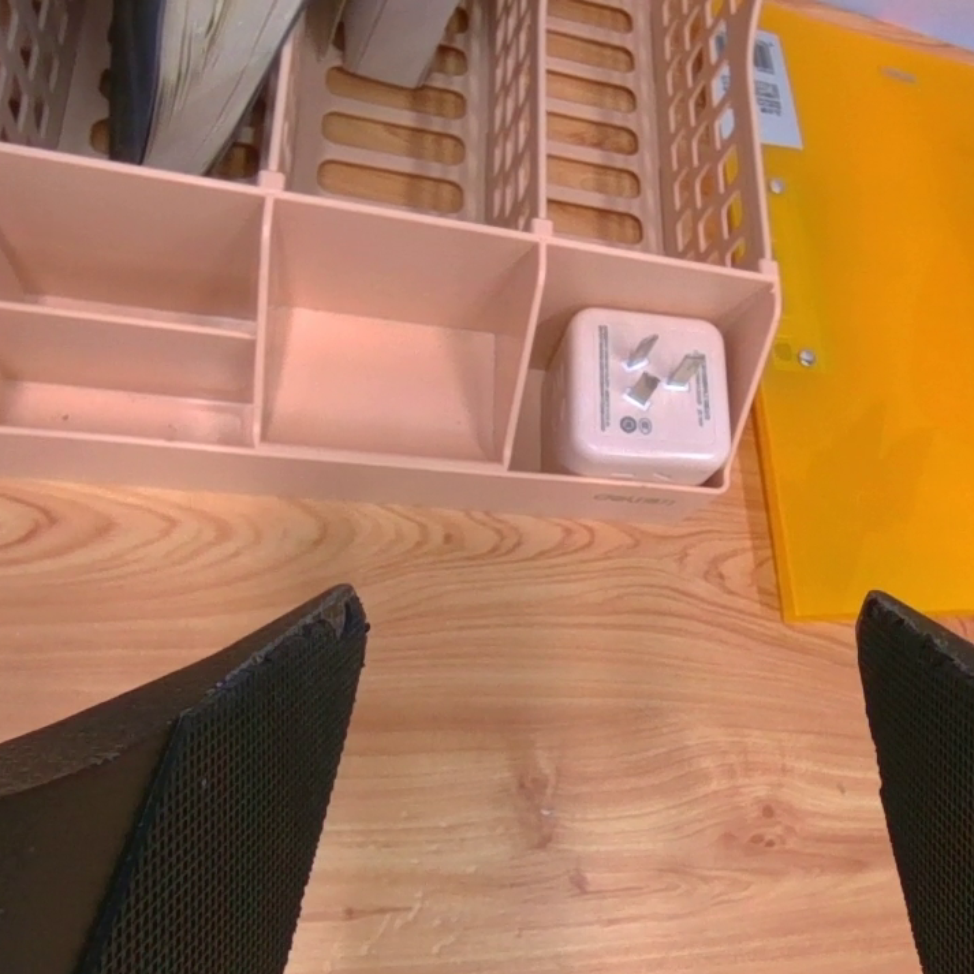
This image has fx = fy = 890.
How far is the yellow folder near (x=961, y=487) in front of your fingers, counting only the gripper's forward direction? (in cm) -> around 18.6 cm
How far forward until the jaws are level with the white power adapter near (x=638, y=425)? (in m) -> around 0.130 m
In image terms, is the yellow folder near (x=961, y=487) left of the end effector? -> no
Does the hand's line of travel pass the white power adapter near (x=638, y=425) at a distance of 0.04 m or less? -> no
